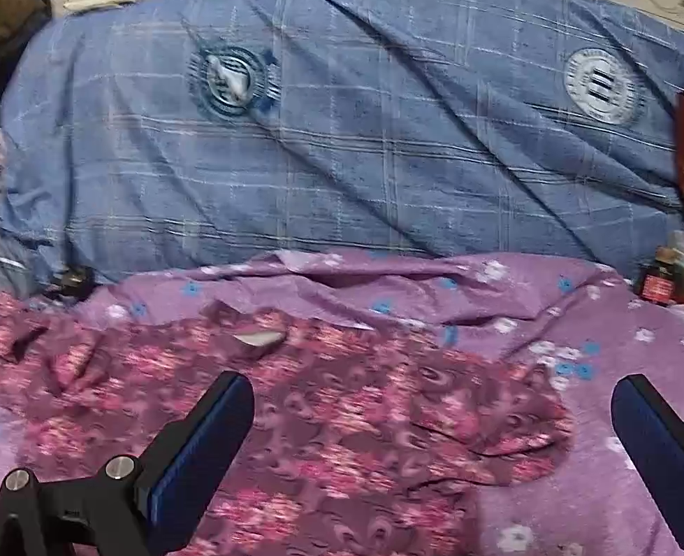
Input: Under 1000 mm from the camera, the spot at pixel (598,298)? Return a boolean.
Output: True
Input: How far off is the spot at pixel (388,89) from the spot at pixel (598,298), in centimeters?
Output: 39.5
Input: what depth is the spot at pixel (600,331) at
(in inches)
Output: 17.3
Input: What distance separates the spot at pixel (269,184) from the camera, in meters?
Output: 0.558
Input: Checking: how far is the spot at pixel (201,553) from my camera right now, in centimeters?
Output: 25.0
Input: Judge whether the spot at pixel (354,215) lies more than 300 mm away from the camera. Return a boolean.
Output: True
